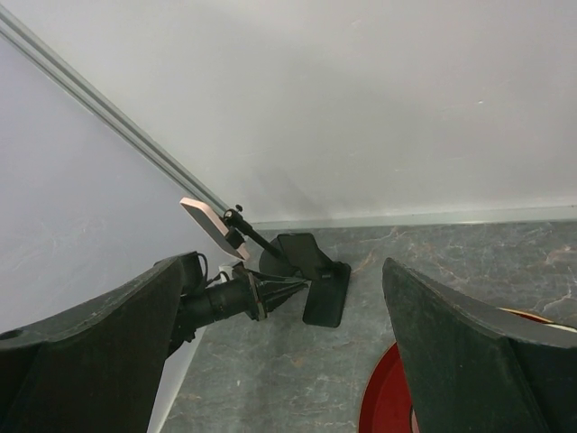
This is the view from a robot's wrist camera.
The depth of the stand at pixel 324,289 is 25 inches.
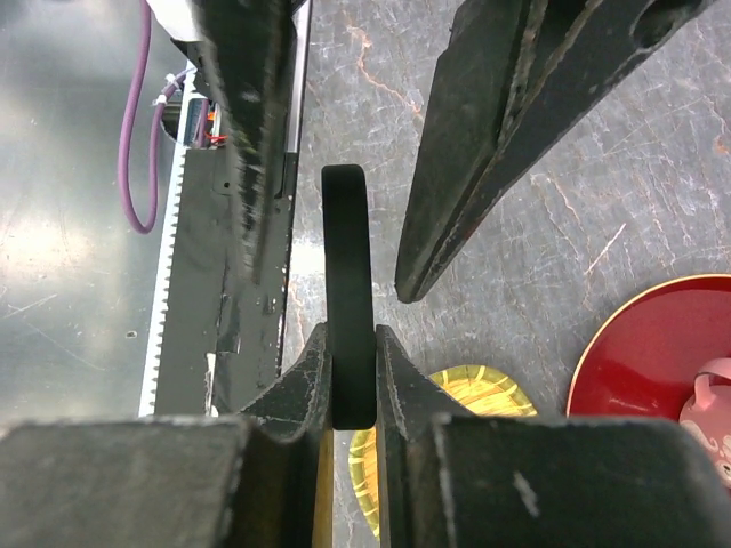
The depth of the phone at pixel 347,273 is 5 inches.
